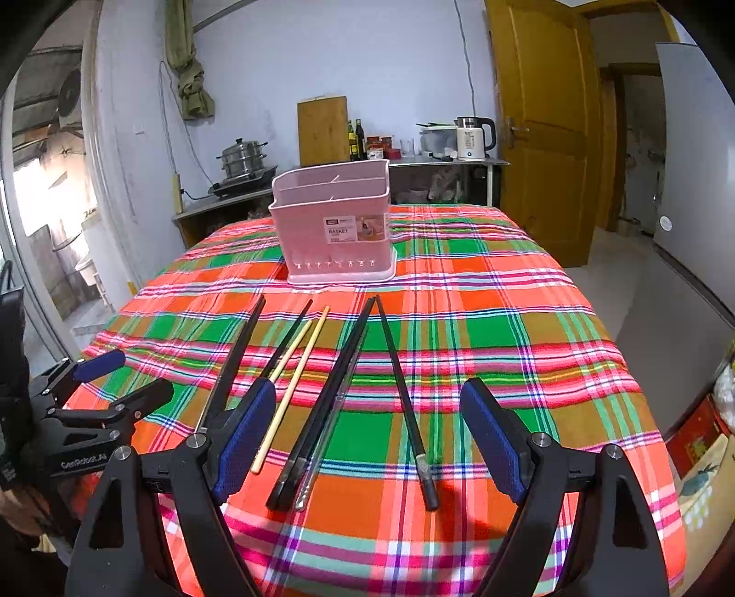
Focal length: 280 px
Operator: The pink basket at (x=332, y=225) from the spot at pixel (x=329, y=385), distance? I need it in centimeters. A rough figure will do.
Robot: 19 centimetres
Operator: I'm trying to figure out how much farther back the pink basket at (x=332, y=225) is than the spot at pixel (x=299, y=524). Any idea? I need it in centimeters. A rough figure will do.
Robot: 19 centimetres
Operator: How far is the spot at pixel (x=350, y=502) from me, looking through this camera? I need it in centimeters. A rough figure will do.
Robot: 14 centimetres
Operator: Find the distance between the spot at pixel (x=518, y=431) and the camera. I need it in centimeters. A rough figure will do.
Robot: 7 centimetres
